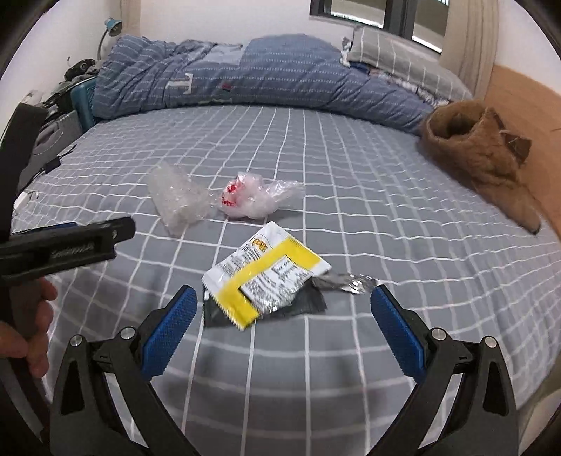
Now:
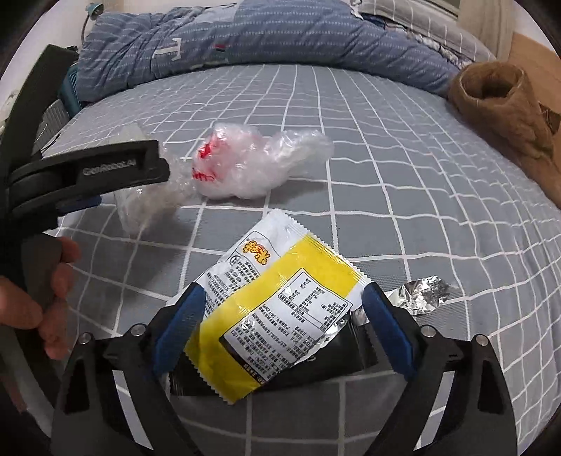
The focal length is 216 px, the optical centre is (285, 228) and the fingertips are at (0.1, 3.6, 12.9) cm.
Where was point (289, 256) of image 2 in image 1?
[278, 248]
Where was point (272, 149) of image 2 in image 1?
[271, 191]
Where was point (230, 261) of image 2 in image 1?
[244, 249]
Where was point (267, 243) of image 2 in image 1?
[265, 240]
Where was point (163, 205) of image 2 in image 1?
[198, 218]
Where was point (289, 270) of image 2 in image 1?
[278, 255]
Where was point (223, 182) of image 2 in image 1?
[240, 207]
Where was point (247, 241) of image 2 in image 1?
[254, 238]
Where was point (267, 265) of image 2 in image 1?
[265, 252]
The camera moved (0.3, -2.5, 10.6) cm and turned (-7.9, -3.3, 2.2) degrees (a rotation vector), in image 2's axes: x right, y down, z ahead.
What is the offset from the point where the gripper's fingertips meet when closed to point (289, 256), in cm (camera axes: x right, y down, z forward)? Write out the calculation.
Match in image 1: (278, 248)
Lens distortion: small
With the camera's turn undone = (278, 248) rotated by (7.9, 3.3, -2.2) degrees = (291, 218)
Shift in y = 218 − 256 = -38 px
Pixels from centre = 218 − 228 = -10 px
Depth = (focal length × move down − pixels from centre × move ahead) ÷ shift = (216 × (-2.5) − (-10) × 10.6) ÷ (-38) = (-540 − (-106)) ÷ (-38) = -434 ÷ (-38) = 11.4 cm
Right of the camera = (x − centre x) × depth ÷ focal length = (289 − 285) × 11.4 ÷ 216 = 0.2 cm
Down from the camera = (y − centre y) × depth ÷ focal length = (256 − 228) × 11.4 ÷ 216 = 1.5 cm
Offset = (right, down, depth) − fingertips = (0.2, 1.5, 11.4) − (0.1, 3.6, 12.9) = (0.1, -2.1, -1.5) cm
Between the fingers? no
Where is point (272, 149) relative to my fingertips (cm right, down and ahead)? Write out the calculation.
Match in image 1: (271, 191)
Lens distortion: too large to triangulate
Estimated depth ≈ 13.8 cm
Right of the camera ≈ -0.8 cm
Down from the camera ≈ -5.3 cm
Offset = (right, down, depth) − fingertips = (-0.8, -5.3, 13.8) − (0.1, 3.6, 12.9) = (-0.9, -8.9, 0.9) cm
Between the fingers? no
